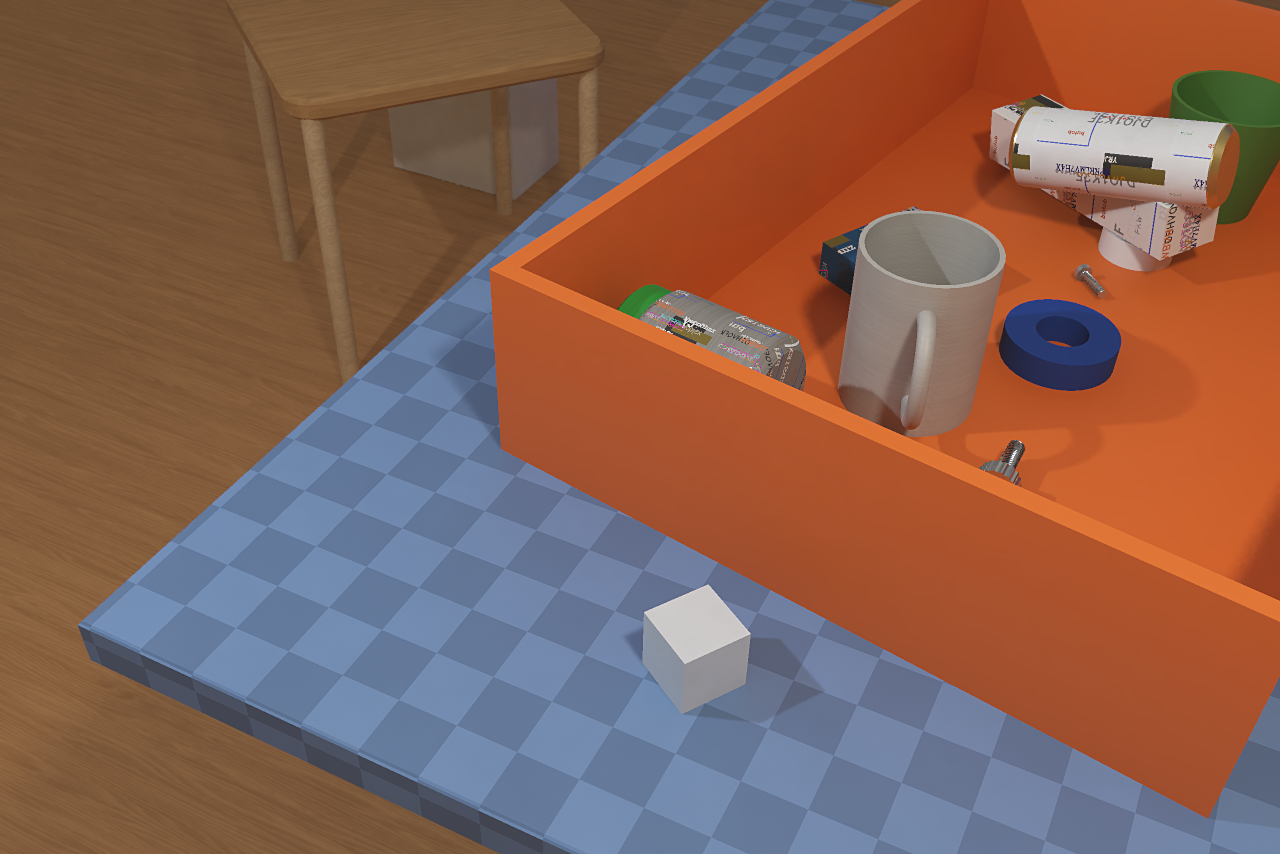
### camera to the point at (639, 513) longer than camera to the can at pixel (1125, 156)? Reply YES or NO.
NO

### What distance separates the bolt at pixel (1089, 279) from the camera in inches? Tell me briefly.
About 34.4 inches.

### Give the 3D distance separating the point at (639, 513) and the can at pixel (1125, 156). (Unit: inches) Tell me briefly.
I'd say 15.7 inches.

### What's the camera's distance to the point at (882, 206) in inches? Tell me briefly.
Somewhere near 37.6 inches.

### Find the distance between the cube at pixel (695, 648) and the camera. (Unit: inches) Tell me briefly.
About 23.3 inches from the camera.

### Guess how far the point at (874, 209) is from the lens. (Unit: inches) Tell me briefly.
I'd estimate 37.5 inches.

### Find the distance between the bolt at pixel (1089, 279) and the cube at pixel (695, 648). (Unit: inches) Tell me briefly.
Close to 17.2 inches.

